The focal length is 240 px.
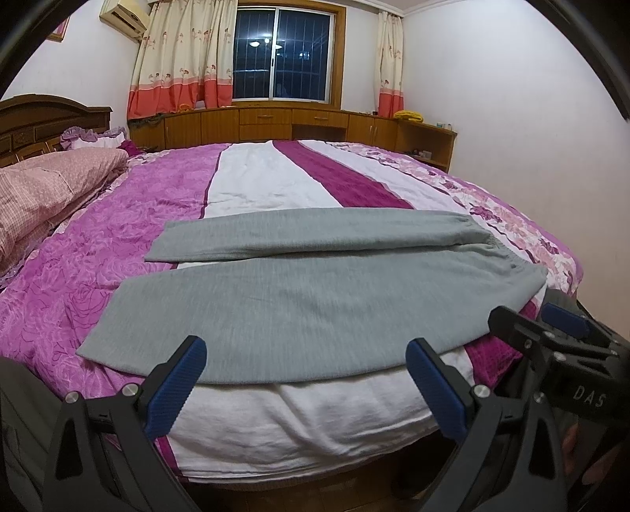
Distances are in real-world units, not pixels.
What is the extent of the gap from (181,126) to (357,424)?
260.5cm

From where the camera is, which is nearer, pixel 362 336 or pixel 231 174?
pixel 362 336

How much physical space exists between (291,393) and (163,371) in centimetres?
11.0

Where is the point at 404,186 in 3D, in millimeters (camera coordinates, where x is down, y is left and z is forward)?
(-250, -301, 649)

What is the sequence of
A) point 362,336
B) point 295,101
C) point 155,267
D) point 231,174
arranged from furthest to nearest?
point 295,101 > point 231,174 > point 155,267 > point 362,336

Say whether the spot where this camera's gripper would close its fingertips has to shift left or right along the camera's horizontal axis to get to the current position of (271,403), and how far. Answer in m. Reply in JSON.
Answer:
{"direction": "left", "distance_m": 0.024}

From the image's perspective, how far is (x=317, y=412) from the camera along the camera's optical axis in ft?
0.508

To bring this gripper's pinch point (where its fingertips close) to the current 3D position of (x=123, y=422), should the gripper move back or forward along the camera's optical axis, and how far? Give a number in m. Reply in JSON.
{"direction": "back", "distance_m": 0.085}

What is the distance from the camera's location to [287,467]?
14.3cm

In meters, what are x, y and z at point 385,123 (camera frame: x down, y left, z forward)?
(-1.528, -0.847, 2.094)

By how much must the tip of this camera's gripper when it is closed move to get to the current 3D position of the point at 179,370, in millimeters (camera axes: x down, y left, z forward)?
(5, 50, -49)

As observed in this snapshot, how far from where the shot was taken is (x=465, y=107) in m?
1.492

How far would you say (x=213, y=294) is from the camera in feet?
0.793

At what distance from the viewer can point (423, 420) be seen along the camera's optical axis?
0.167 m

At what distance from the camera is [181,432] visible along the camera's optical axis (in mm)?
129

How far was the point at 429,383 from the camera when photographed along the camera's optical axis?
0.081m

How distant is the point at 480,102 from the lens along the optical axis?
1.315 metres

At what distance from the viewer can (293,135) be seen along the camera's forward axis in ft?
7.373

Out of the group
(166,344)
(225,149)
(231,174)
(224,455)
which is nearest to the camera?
(224,455)

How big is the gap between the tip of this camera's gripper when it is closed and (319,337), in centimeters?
8.2

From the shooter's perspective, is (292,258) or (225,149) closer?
(292,258)

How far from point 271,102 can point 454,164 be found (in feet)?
6.962

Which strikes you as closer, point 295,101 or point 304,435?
point 304,435

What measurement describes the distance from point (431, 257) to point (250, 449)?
0.338 m

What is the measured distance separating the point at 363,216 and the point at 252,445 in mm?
394

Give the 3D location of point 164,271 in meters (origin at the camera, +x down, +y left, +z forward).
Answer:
(0.002, 0.173, 0.265)

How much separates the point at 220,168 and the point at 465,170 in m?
2.098
